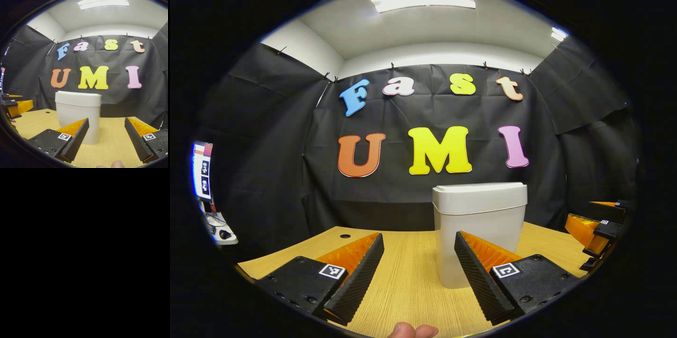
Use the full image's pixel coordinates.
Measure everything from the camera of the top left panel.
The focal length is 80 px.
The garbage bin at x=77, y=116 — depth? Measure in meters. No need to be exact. 0.26 meters
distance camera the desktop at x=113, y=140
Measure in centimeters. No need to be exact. 28 centimeters
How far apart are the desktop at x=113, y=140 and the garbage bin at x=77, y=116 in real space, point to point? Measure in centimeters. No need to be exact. 27 centimeters
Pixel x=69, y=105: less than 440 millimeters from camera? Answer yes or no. yes
